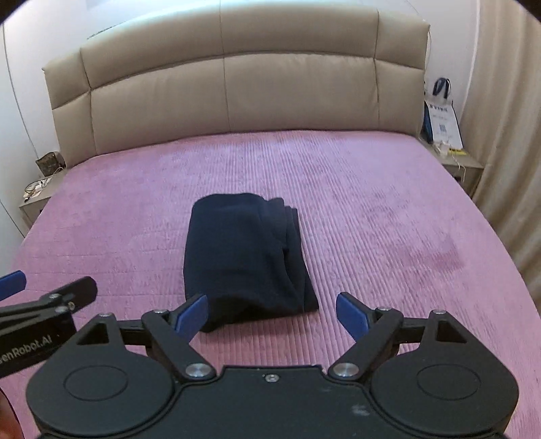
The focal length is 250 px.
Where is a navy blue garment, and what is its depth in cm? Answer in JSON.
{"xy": [243, 256], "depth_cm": 53.5}
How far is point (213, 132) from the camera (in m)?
1.049
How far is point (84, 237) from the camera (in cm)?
63.7
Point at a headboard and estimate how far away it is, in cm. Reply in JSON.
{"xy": [215, 67], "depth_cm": 86.7}
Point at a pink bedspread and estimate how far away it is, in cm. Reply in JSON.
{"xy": [391, 232], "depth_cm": 63.7}
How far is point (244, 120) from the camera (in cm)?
101.7
